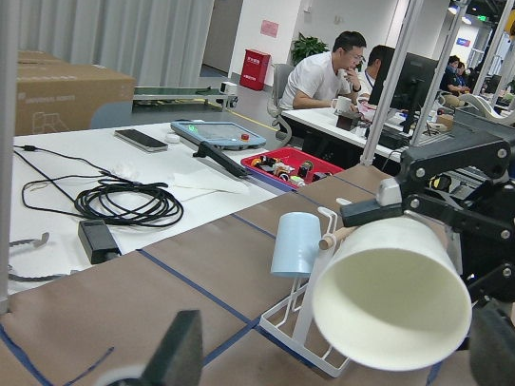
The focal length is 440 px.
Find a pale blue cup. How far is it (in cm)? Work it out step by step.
Pixel: (298, 234)
Edges: (291, 277), (303, 212)
Size in pixels = √((303 − 291)² + (277 − 212)²) = 66 px
True size ≈ 9.6 cm
Distance = focal length × true size ÷ size in pixels = 440 × 9.6 ÷ 66 = 64.0 cm
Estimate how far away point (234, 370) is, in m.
0.542
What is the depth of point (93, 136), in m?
1.321
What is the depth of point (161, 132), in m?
1.490
